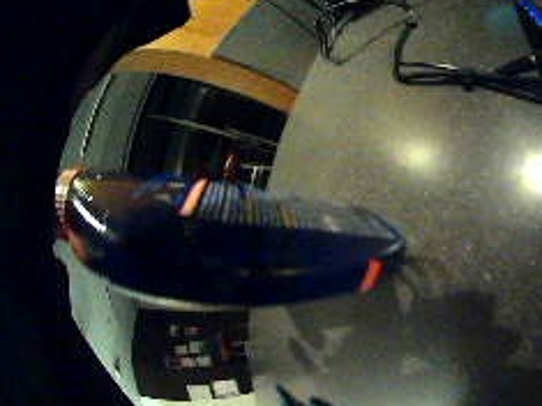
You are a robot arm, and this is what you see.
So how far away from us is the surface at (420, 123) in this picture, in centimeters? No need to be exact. 9
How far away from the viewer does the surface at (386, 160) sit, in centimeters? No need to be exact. 12
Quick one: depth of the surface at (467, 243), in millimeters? 52
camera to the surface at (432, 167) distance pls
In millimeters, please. 81
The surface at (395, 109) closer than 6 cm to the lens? no
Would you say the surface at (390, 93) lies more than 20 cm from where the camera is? no
